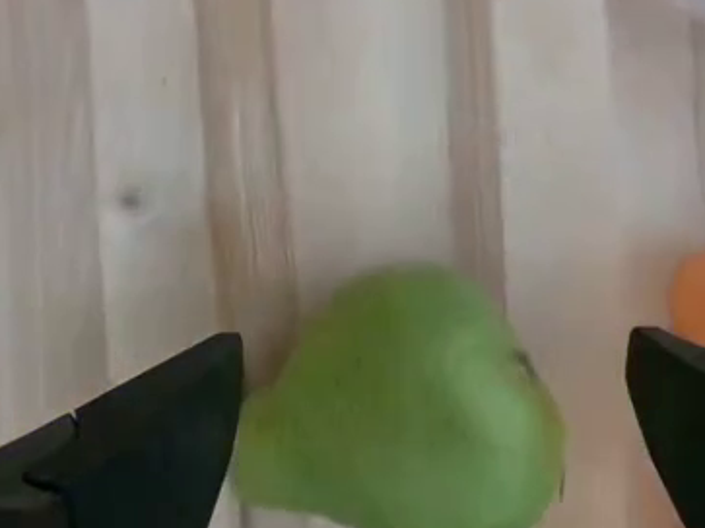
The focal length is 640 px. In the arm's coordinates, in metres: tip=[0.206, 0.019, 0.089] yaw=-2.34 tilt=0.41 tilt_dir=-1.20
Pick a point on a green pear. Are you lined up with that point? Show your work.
Green pear: pixel (401, 443)
Where the gripper would land: (399, 337)
Gap right in the image ≈ -0.001 m
Gap up in the image ≈ -0.025 m
Image right, in the arm's axes = (cos(yaw), sin(yaw)) = (cos(-2.34), sin(-2.34)) = (-0.696, -0.718)
Image up, in the arm's axes = (-sin(yaw), cos(yaw)) = (0.718, -0.696)
Move = gap right × image right + gap up × image up = -0.001 × (-0.696, -0.718) + (-0.025) × (0.718, -0.696) = (-0.017, 0.018) m
Target = tip + move = (0.206, 0.019) + (-0.017, 0.018) = (0.189, 0.037) m
Length of the move = √((-0.017)² + 0.018²) = 0.025 m
Lined up (within 0.02 m)? 0.025 ≥ 0.02, so no
